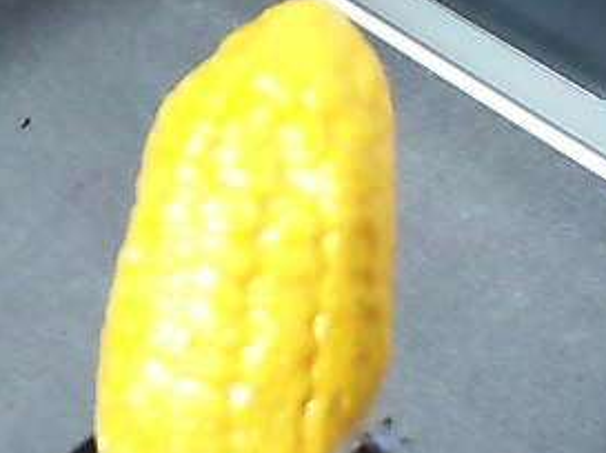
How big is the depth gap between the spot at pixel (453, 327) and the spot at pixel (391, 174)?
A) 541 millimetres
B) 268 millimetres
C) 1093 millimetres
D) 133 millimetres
B
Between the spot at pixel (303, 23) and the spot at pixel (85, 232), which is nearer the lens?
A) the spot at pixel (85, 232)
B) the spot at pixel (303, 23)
B
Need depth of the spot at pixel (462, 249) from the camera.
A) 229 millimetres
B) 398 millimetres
B
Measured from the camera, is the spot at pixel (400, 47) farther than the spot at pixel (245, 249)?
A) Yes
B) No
A
